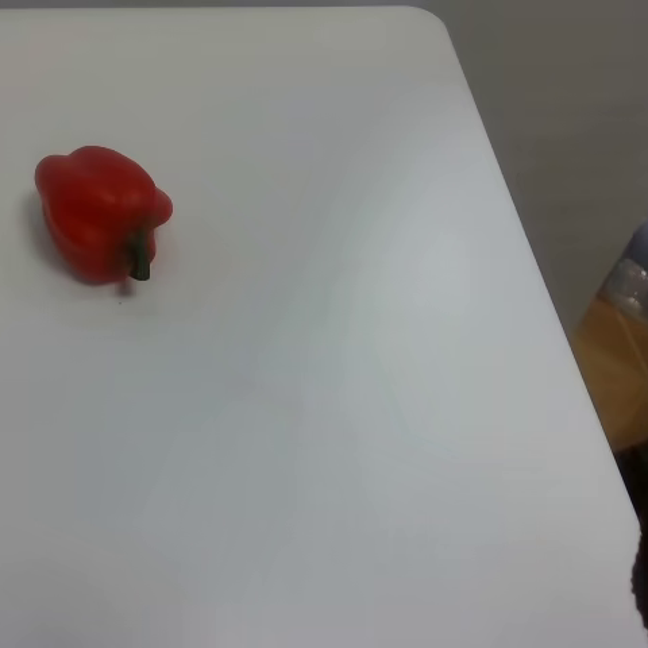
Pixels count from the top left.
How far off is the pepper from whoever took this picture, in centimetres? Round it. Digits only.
40
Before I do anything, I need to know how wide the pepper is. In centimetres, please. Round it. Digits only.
6
